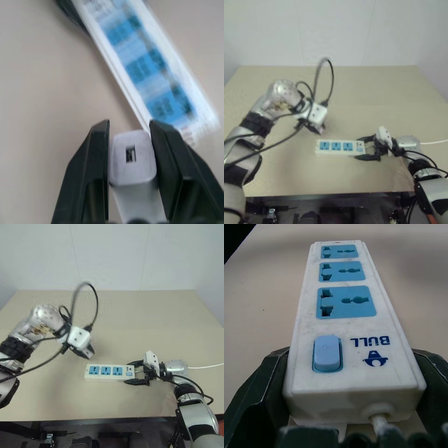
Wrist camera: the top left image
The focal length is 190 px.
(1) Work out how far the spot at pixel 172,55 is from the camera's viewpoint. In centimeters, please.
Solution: Approximately 15.4cm.
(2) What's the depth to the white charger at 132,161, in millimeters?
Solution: Roughly 83mm from the viewpoint.
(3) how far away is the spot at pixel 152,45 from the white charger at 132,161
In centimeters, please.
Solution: Around 11.3cm, point to point.
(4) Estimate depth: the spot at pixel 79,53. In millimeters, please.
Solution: It's 203mm away.
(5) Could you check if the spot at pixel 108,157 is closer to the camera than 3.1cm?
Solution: no
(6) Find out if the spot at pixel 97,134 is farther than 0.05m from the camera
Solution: yes
